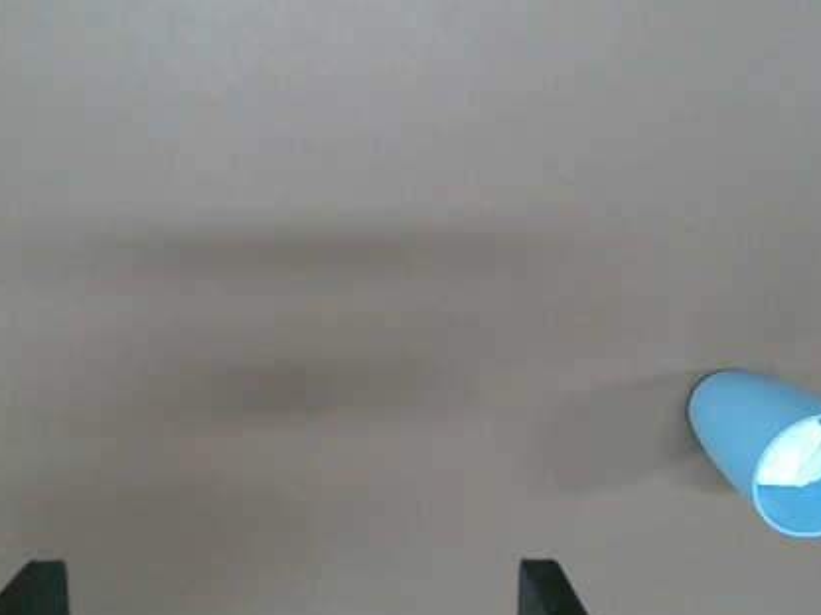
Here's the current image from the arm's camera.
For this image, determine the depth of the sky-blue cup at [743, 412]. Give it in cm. approx. 47.5 cm
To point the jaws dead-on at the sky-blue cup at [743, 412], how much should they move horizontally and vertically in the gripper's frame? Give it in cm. right: 25.9 cm, then down: 4.3 cm
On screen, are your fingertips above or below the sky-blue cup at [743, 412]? below
